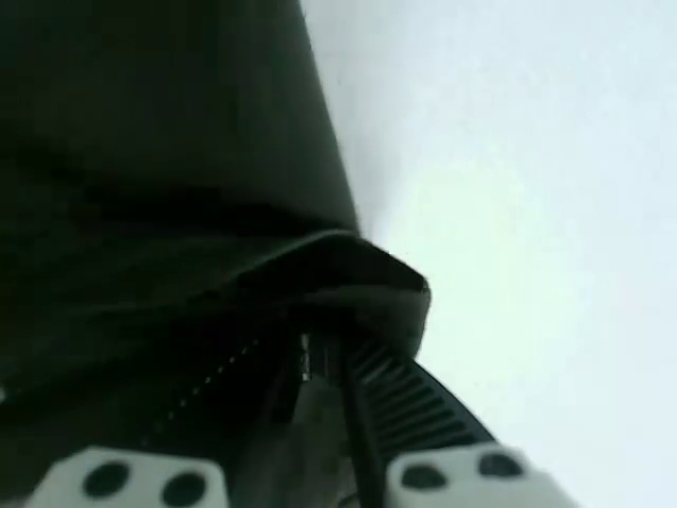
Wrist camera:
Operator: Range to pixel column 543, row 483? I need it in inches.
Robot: Around 2.8 inches.
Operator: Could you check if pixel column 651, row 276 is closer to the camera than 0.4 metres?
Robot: Yep.
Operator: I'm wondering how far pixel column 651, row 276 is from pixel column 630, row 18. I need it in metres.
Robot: Around 0.100 metres.
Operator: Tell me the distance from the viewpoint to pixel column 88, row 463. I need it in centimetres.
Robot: Around 7.2 centimetres.
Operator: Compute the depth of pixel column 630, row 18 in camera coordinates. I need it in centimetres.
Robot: Around 14.8 centimetres.
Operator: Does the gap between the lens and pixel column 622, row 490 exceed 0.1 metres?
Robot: Yep.
